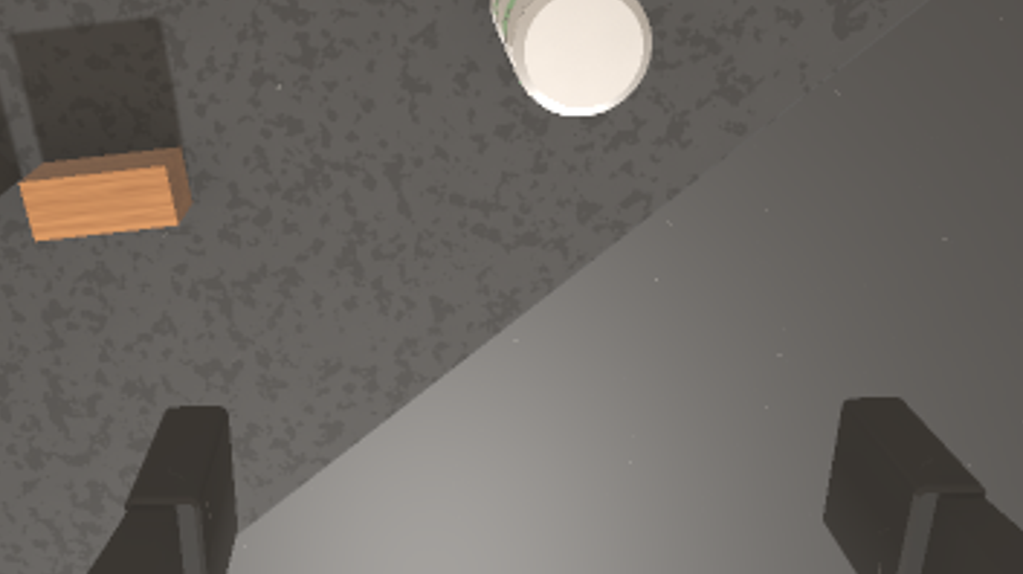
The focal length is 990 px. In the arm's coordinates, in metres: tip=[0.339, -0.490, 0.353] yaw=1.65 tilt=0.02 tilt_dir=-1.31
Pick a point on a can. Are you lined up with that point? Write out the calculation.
Can: pixel (569, 33)
Where the gripper would land: (449, 2)
Gap right in the image ~ 0.042 m
Gap up in the image ~ 0.007 m (measured parallel to the ground, though from here the point appears below the landing spot)
Image right, in the arm's axes = (cos(yaw), sin(yaw)) = (cos(1.65), sin(1.65)) = (-0.079, 0.997)
Image up, in the arm's axes = (-sin(yaw), cos(yaw)) = (-0.997, -0.079)
Move = gap right * image right + gap up * image up = 0.042 * (-0.079, 0.997) + 0.007 * (-0.997, -0.079) = (-0.010, 0.041) m
Target = tip + move = (0.339, -0.490) + (-0.010, 0.041) = (0.329, -0.449) m
Distance to move = sqrt((-0.010)**2 + 0.041**2) = 0.042 m
Lined up (within 0.02 m)? 0.042 >= 0.02, so no
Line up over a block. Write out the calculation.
Block: pixel (105, 195)
Where the gripper would land: (449, 2)
Gap right in the image ~ -0.173 m
Gap up in the image ~ -0.092 m
Image right, in the arm's axes = (cos(yaw), sin(yaw)) = (cos(1.65), sin(1.65)) = (-0.079, 0.997)
Image up, in the arm's axes = (-sin(yaw), cos(yaw)) = (-0.997, -0.079)
Move = gap right * image right + gap up * image up = -0.173 * (-0.079, 0.997) + (-0.092) * (-0.997, -0.079) = (0.105, -0.165) m
Target = tip + move = (0.339, -0.490) + (0.105, -0.165) = (0.444, -0.655) m
Distance to move = sqrt(0.105**2 + (-0.165)**2) = 0.196 m
Lined up before moving (within 0.02 m)? 0.196 >= 0.02, so no
